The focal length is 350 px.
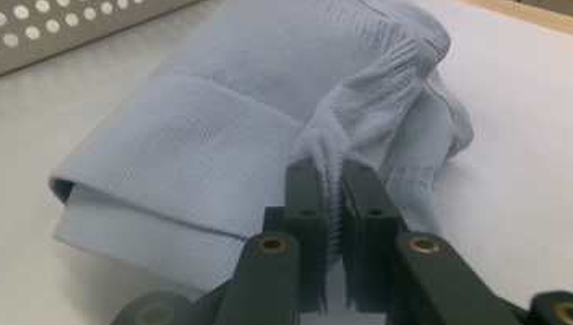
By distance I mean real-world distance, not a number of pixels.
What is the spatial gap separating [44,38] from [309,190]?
0.29 metres

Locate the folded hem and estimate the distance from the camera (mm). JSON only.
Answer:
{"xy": [140, 213], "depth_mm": 112}

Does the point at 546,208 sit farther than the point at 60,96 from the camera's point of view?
No

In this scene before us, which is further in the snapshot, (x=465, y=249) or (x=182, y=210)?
(x=465, y=249)

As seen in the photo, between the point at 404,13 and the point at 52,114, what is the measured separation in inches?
9.03

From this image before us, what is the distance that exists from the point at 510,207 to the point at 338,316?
11.8 centimetres

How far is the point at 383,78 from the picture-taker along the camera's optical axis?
139mm

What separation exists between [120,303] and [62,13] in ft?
0.78

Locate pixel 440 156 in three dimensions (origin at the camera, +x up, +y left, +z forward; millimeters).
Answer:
(3, -75, 168)

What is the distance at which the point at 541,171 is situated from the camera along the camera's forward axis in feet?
0.66

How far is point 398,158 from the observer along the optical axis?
0.552 feet

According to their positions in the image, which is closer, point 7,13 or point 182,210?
point 182,210

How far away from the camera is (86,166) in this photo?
11.2cm

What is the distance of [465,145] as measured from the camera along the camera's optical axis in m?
0.18

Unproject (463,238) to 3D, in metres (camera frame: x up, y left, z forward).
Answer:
(-0.038, -0.088, 0.172)

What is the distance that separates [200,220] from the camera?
4.18 inches

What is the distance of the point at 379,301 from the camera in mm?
80

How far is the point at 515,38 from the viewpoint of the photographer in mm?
308
